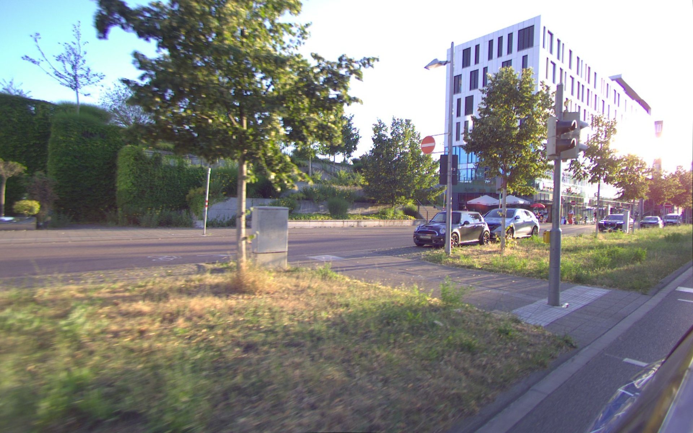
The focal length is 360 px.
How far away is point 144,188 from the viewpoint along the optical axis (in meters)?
19.4

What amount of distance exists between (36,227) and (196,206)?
22.4ft

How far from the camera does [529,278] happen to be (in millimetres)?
8005

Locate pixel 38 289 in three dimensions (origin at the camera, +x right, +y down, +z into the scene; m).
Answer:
(-4.42, 1.07, 5.21)

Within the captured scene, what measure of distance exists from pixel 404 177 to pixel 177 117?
75.8ft

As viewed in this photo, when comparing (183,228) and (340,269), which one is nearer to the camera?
(340,269)

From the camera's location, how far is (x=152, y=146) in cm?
503

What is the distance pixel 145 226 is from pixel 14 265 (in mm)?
10935

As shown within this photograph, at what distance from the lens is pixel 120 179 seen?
19469mm

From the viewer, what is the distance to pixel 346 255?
1120 centimetres

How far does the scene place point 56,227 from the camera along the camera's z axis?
1685 centimetres

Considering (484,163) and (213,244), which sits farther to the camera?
(484,163)

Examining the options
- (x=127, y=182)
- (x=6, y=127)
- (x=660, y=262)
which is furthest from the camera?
(x=6, y=127)

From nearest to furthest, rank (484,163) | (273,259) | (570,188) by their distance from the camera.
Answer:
(273,259), (484,163), (570,188)

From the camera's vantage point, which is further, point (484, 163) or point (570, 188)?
point (570, 188)

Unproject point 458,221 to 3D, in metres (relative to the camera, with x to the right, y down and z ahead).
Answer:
(4.54, 0.33, 13.99)

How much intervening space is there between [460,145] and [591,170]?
35.9 feet

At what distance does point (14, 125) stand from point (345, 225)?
20044 millimetres

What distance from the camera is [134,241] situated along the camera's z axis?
12.4 m

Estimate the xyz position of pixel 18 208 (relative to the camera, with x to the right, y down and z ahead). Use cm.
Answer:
(-1279, -15, 1419)

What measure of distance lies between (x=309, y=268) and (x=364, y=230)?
12.4 metres

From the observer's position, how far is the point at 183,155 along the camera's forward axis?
575cm

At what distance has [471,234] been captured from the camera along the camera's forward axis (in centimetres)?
1397
